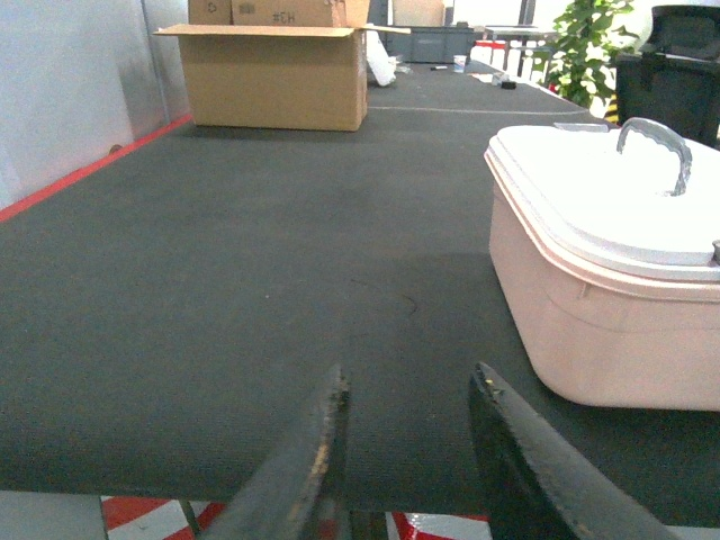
(1) Estimate the distance from the camera to the spot at pixel 412,434.
Solution: About 365 millimetres
(2) Give me the depth of the spot at pixel 295,150.
Solution: About 1048 millimetres
(3) I'd like the distance from the camera to the spot at pixel 169,171.
Solution: About 906 millimetres
(4) The spot at pixel 182,352 or the spot at pixel 438,173: which one is nearer the camera?
Solution: The spot at pixel 182,352
(5) How far into the scene is the spot at pixel 358,75, counting from the camera?
Solution: About 1139 millimetres
(6) Find the distance between the spot at pixel 70,236 and the camera.
Solution: About 650 millimetres
